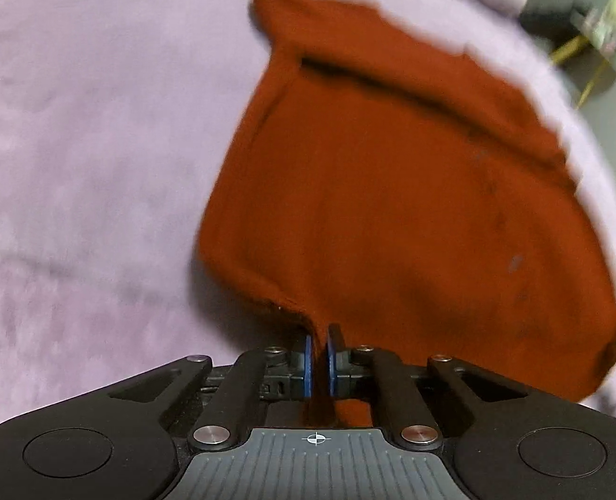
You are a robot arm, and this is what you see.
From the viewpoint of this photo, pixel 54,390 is 13.4 cm away.
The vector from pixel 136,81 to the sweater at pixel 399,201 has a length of 21.5 cm.
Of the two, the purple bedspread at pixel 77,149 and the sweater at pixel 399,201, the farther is the sweater.
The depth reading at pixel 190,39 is 26.3 cm.
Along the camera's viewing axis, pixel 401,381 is 8.4 cm out.
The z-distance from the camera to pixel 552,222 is 30.2 cm.
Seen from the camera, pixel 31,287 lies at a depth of 14.7 cm.
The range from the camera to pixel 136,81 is 22.2 cm.
